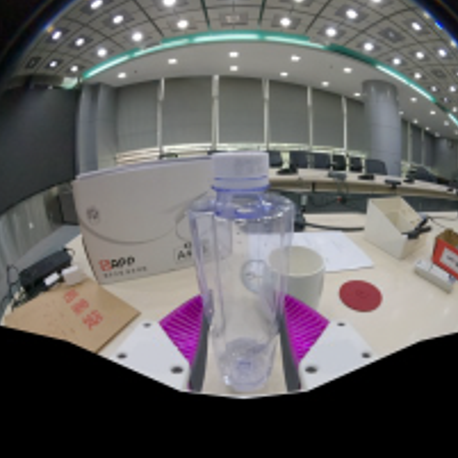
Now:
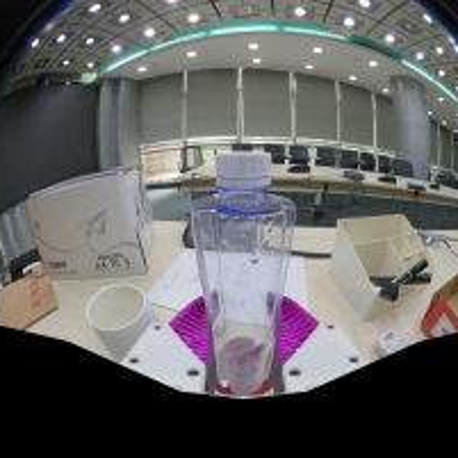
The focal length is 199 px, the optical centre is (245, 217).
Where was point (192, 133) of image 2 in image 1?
[167, 141]
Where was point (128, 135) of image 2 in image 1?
[105, 143]
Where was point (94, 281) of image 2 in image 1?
[174, 273]
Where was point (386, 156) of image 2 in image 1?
[356, 156]
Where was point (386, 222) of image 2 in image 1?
[392, 201]
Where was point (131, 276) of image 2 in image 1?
[217, 261]
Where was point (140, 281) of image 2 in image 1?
[231, 262]
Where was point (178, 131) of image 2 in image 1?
[154, 139]
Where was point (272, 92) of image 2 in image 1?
[246, 99]
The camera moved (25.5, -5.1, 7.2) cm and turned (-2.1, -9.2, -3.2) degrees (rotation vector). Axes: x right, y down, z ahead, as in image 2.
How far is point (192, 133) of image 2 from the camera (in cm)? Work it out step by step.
In image 1: (167, 141)
Lens distortion: too large to triangulate
Depth by eye ≈ 471.8 cm
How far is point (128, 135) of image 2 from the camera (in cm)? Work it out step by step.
In image 1: (105, 143)
Lens distortion: too large to triangulate
Depth by eye ≈ 397.7 cm
